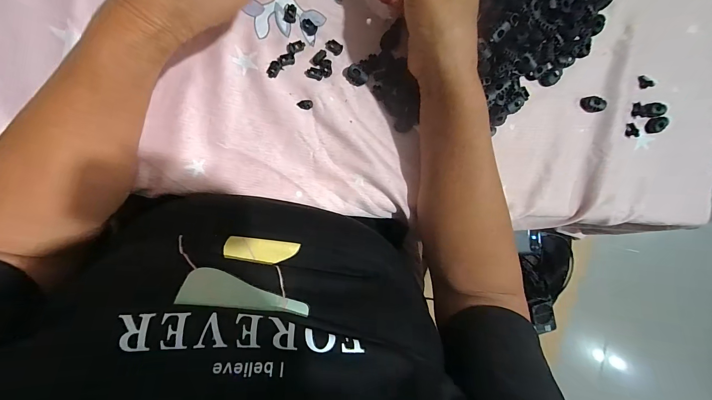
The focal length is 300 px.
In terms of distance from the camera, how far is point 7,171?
0.683 ft

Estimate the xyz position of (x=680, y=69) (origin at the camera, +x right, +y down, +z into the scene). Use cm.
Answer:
(39.3, -15.8, 36.8)

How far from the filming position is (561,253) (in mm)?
600

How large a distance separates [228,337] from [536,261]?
60.3cm

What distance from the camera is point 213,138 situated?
0.289 m

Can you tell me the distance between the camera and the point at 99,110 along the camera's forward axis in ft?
0.730

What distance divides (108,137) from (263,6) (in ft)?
0.601

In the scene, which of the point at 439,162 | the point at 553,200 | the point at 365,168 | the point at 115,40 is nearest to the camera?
the point at 115,40

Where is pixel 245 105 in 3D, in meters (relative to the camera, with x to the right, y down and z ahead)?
(-0.108, -0.092, 0.295)

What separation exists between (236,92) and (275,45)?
59 mm

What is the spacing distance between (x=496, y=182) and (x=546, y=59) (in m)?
0.163

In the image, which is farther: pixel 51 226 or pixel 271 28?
pixel 271 28

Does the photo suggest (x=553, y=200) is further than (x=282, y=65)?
Yes

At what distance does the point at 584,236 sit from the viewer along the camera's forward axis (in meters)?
0.615

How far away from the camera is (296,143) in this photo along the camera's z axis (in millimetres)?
301

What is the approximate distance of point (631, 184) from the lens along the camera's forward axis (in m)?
0.365

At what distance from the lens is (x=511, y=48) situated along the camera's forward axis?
311 mm

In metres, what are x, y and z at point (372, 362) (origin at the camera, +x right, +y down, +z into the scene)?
(0.010, 0.099, 0.185)

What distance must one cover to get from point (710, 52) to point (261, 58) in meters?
0.541

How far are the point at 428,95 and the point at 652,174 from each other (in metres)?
0.316

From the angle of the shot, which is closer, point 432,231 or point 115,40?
point 115,40

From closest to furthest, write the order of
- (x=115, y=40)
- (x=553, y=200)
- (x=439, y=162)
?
(x=115, y=40), (x=439, y=162), (x=553, y=200)

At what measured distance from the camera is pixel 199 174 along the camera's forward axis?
28.4cm
